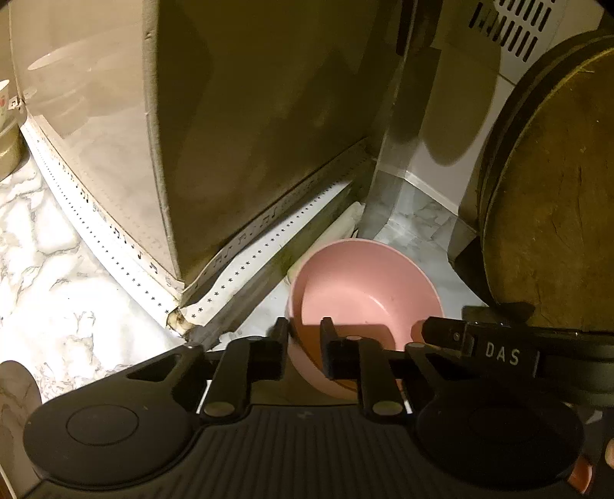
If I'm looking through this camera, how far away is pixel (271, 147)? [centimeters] 13.5 cm.
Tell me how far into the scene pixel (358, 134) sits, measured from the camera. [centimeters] 24.3 cm from the camera.
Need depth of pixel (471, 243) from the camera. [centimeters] Somewhere near 27.7 cm.
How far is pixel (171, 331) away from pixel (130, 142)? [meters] About 0.103 m, straight-line.
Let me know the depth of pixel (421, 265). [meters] That's 0.291 m.
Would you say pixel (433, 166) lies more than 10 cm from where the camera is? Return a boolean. True
